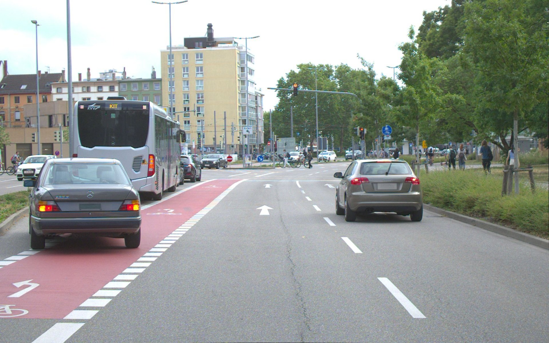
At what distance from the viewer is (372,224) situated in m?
21.3

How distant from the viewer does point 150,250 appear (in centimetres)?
1531

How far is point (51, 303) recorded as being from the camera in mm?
9862

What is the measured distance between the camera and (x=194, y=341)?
25.8 ft

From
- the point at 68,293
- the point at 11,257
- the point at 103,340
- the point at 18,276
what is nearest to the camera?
the point at 103,340

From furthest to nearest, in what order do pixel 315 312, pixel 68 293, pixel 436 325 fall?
pixel 68 293, pixel 315 312, pixel 436 325

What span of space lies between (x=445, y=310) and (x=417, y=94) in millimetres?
24731

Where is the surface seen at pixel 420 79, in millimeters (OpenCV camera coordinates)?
(5285, -3157, 34997)

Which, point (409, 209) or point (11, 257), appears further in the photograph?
point (409, 209)

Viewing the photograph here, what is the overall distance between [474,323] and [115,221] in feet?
22.6

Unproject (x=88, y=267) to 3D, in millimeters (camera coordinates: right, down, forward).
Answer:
(-2444, 1314, 12984)

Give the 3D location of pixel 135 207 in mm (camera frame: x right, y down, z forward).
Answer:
(-1983, 565, 14144)

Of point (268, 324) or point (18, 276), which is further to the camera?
point (18, 276)

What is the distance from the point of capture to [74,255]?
14.5 m

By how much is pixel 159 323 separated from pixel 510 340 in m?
3.08

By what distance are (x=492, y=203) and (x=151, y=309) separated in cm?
1402

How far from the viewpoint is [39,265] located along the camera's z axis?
1319 cm

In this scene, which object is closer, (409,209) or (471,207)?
(409,209)

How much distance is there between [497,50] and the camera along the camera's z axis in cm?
2117

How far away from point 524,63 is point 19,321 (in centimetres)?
1464

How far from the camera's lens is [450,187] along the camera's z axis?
82.5 feet

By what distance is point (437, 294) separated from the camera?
10734 millimetres

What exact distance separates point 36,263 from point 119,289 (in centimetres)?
285
